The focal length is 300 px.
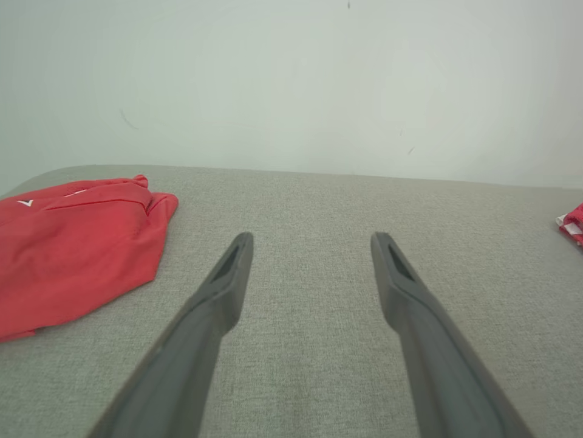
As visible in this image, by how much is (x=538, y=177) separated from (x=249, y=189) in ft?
2.282

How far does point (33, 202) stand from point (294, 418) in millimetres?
237

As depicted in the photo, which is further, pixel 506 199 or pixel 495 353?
pixel 506 199

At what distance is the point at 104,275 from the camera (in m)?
0.220

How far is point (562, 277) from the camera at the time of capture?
27.7 cm

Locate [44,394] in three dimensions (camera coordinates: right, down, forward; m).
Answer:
(-0.144, 0.102, 0.176)

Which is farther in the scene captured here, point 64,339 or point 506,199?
point 506,199

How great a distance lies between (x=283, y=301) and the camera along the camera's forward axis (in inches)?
9.13

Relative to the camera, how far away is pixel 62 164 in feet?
1.926

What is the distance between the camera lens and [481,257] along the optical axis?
0.958 feet

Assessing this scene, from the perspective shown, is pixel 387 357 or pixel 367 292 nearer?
pixel 387 357

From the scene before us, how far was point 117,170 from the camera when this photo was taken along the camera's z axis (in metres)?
0.436

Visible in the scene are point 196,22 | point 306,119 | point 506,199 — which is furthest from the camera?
point 306,119

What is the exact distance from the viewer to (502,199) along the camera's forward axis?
420 millimetres

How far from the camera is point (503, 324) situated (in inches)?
8.98

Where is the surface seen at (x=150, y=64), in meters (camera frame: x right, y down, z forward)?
(-0.239, -0.261, 0.502)

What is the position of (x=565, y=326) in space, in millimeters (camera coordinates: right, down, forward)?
(229, 91, 231)

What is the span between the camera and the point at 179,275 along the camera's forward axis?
24.8 centimetres

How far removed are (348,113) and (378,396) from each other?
0.492 meters

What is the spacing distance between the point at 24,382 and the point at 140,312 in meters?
0.072

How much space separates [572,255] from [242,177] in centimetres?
40.7

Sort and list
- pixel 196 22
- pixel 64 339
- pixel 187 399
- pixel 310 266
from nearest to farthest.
pixel 187 399 → pixel 64 339 → pixel 310 266 → pixel 196 22

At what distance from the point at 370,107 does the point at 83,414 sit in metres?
0.569
